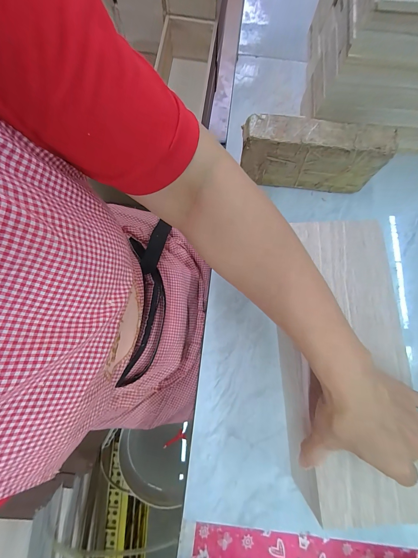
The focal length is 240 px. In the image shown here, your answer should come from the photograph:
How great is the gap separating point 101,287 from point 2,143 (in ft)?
0.330

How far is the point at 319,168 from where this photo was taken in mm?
373

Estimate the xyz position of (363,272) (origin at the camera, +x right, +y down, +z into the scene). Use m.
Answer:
(0.196, -0.008, 0.307)

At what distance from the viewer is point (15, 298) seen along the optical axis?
147 millimetres

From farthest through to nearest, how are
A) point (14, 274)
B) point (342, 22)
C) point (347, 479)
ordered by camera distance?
point (342, 22), point (347, 479), point (14, 274)

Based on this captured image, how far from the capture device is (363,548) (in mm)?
336

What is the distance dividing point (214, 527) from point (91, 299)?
1.224 ft

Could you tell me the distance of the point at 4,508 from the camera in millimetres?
364

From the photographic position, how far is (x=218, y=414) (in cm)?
35.4

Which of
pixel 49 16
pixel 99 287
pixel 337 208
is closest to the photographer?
pixel 49 16

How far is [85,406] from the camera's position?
19.4cm

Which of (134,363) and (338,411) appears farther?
(134,363)

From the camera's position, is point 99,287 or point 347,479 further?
point 347,479

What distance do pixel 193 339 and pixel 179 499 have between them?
0.488 m

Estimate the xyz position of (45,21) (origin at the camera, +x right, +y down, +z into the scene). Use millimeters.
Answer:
(-76, -119, 112)

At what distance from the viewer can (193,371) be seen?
18.02 inches

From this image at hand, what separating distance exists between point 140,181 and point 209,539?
453mm

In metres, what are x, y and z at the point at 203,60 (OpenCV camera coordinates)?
(-0.015, -0.607, 0.674)

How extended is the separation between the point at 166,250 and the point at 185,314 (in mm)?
115

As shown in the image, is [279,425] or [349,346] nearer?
[349,346]

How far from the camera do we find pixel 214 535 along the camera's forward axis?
0.331 meters

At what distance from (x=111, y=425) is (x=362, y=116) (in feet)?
2.167

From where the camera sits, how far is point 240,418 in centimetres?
35.4
